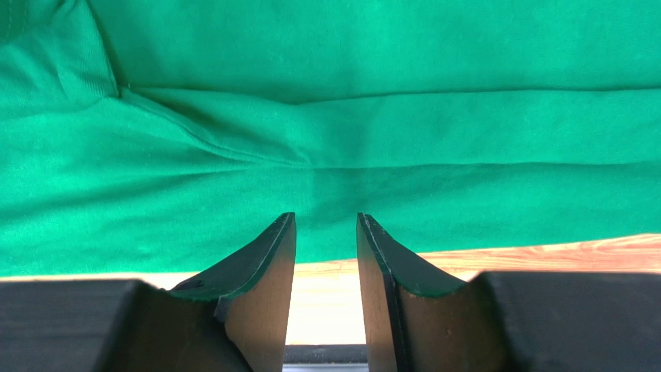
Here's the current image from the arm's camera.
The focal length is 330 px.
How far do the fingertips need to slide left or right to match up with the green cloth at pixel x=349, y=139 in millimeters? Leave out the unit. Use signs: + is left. -13
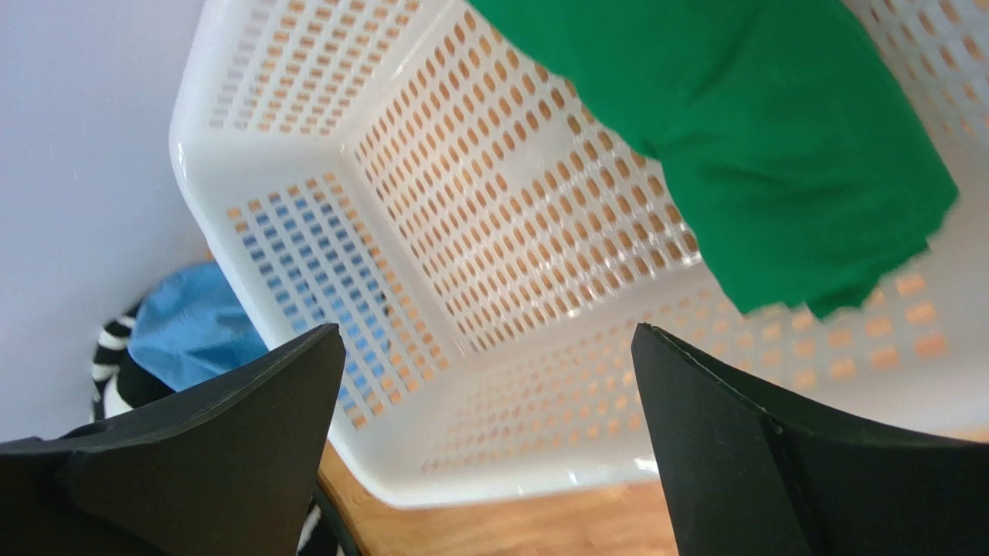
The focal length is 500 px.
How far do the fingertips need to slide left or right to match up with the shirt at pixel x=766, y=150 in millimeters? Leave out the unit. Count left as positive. -116
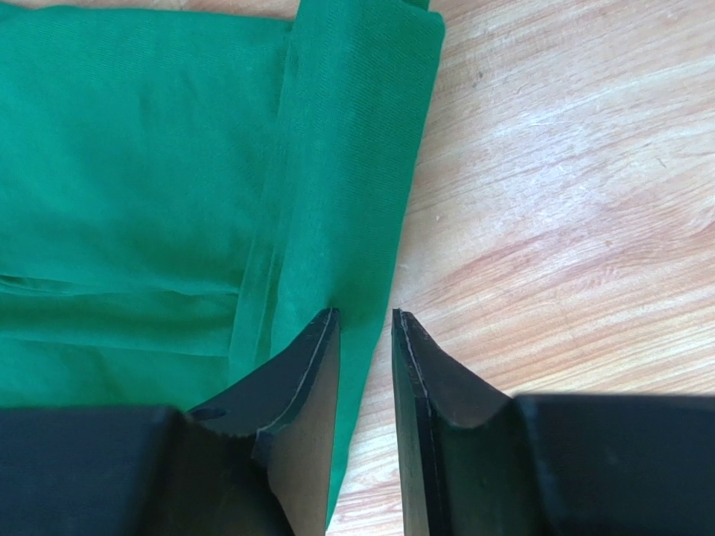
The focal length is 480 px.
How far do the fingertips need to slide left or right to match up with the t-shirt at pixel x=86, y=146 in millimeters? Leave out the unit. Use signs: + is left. 109
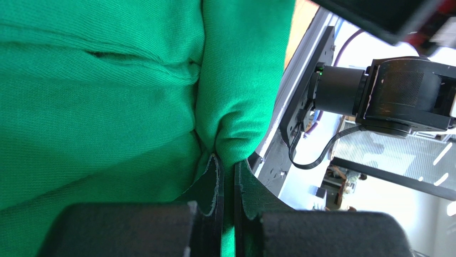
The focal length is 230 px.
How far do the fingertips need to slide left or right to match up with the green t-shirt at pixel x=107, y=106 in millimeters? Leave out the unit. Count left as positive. 51
